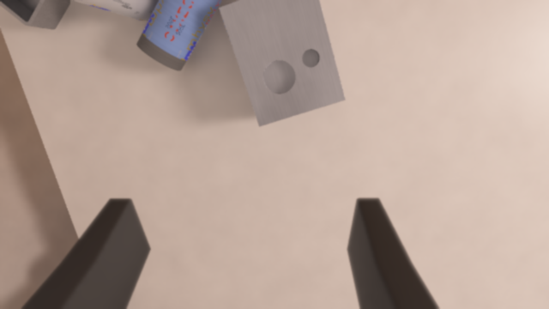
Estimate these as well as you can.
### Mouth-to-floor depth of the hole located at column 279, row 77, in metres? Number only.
0.01

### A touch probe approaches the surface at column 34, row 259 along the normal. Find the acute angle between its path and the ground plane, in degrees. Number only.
0

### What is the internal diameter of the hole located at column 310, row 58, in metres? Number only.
0.02

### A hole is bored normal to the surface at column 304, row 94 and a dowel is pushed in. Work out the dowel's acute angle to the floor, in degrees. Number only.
90

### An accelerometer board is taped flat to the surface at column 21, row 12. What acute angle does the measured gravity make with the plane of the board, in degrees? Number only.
1

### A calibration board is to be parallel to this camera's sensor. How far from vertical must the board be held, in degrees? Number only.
74

